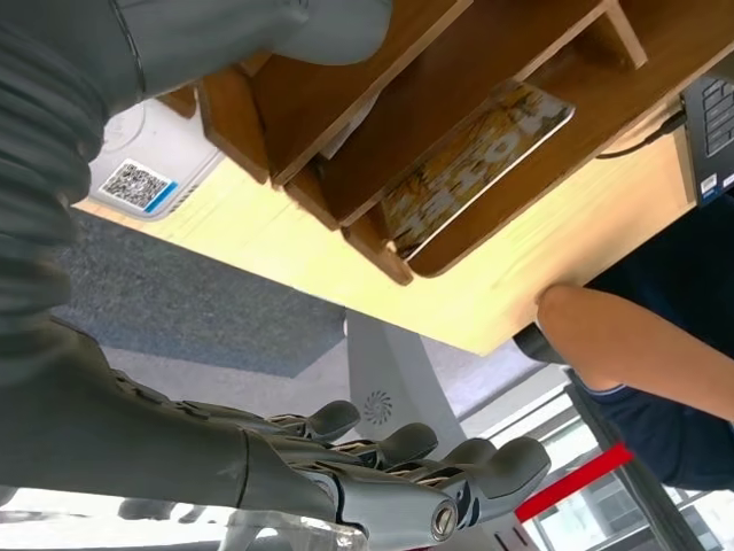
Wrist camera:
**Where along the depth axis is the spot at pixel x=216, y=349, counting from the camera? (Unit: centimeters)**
The depth of the spot at pixel x=216, y=349 is 175.5 cm.

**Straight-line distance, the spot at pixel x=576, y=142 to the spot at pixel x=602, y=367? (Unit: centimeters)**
The segment joining the spot at pixel x=576, y=142 and the spot at pixel x=602, y=367 has a length of 40.6 cm.

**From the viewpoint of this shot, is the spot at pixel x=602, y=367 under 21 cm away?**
no

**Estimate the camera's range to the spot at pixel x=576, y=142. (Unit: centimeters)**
In this image, the depth of the spot at pixel x=576, y=142 is roughly 14.3 cm.

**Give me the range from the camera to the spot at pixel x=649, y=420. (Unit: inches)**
In this image, the depth of the spot at pixel x=649, y=420 is roughly 21.2 in.

